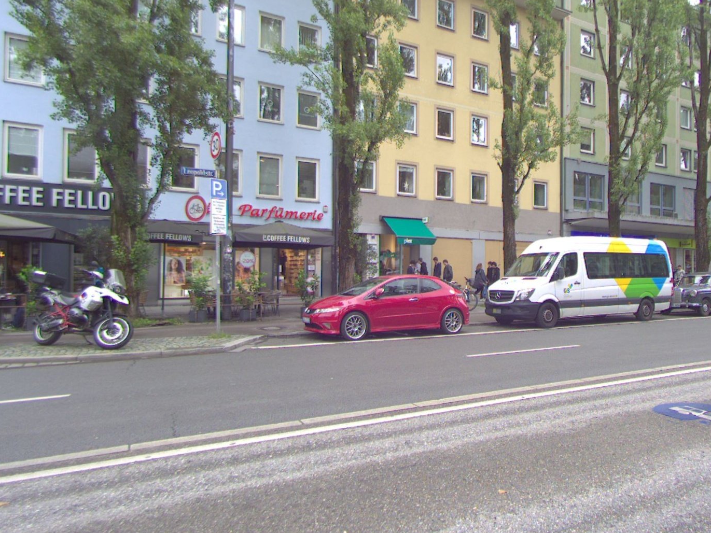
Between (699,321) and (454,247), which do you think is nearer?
(699,321)

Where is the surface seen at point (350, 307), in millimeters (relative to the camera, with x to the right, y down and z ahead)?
(-79, 897, 11787)

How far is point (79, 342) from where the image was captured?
1025 cm

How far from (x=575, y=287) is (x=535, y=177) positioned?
52.4 feet

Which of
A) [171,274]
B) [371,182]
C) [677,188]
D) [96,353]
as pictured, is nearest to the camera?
[96,353]

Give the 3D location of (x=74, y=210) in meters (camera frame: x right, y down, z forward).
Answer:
(-9.93, -1.92, 19.33)

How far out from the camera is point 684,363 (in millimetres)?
6790

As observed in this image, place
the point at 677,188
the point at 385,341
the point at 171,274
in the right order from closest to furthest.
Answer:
the point at 385,341, the point at 171,274, the point at 677,188

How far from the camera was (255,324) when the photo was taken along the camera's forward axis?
13.6 m

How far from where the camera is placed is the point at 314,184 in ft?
76.0

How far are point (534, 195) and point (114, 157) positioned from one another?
2230cm

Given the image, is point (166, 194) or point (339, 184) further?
point (166, 194)

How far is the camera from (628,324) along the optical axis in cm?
1297

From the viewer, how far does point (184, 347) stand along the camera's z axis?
9830 mm

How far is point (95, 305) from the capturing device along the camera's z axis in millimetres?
9968

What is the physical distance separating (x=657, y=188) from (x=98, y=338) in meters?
34.8

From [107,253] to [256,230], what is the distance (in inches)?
154

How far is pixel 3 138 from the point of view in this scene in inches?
733

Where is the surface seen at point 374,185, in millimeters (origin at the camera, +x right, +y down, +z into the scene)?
(964, -3696, 24232)

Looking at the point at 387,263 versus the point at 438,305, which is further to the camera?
the point at 387,263

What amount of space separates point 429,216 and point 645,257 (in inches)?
432

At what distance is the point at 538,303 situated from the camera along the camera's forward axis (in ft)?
44.6

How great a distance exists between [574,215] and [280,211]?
17189 millimetres
